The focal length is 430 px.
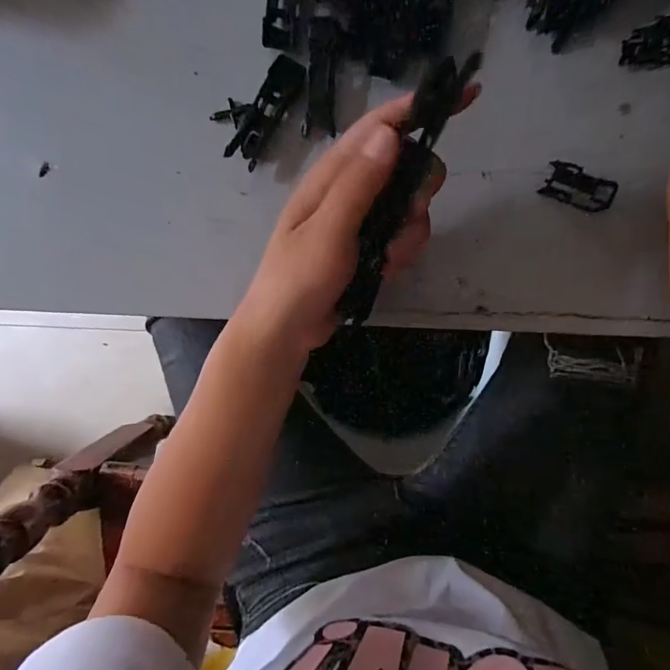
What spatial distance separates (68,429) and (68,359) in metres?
0.20

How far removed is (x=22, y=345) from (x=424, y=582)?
3.556 feet

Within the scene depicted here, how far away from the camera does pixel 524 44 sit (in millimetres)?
257

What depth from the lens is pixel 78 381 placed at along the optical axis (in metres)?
1.06

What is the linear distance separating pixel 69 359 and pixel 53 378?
0.06 metres

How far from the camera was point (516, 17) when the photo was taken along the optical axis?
0.25 meters

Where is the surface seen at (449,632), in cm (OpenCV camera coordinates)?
(6.6, 17.1, 25.0)

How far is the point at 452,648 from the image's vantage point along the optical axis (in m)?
0.24

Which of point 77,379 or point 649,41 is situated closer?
point 649,41

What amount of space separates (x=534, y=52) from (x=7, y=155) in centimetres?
36.0

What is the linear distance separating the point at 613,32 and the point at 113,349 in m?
1.12

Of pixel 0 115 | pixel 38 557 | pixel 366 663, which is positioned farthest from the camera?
pixel 38 557

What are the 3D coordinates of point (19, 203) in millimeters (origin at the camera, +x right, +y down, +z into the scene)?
(-239, -100, 329)

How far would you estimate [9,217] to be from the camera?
0.32 m

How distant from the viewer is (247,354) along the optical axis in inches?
8.57

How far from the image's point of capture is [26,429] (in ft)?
3.56

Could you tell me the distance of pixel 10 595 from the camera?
0.63 metres

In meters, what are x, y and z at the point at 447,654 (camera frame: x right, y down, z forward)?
(0.060, 0.172, 0.234)

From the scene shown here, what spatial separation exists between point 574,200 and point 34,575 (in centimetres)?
85.2

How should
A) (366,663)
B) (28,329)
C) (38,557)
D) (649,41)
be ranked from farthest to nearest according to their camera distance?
(28,329)
(38,557)
(649,41)
(366,663)

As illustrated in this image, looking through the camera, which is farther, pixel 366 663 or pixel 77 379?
pixel 77 379

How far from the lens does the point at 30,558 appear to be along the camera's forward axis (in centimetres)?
71.3

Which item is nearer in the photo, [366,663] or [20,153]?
[366,663]
